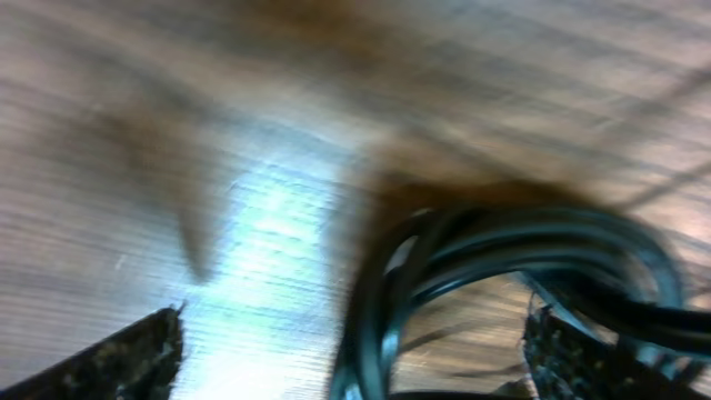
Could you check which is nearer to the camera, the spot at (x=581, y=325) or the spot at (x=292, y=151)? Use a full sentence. Of the spot at (x=581, y=325) and the spot at (x=292, y=151), the shallower in depth is the spot at (x=292, y=151).
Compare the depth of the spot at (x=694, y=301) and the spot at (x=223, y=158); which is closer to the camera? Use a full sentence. From the camera's viewpoint, the closer of the spot at (x=694, y=301) and the spot at (x=223, y=158) is the spot at (x=223, y=158).
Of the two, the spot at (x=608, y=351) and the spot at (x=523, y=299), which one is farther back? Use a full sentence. Between the spot at (x=608, y=351) and the spot at (x=523, y=299), the object deeper in the scene is the spot at (x=523, y=299).
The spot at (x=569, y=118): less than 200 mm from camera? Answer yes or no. yes
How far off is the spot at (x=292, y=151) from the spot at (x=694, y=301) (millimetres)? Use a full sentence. The segment joining the spot at (x=694, y=301) and the spot at (x=292, y=151) has a length of 153 mm.
